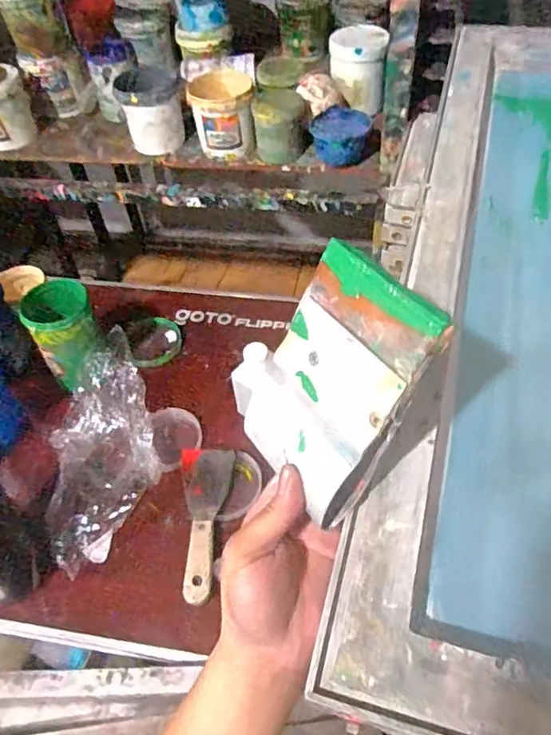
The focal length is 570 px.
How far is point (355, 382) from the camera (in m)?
0.285
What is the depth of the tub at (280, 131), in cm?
108.7
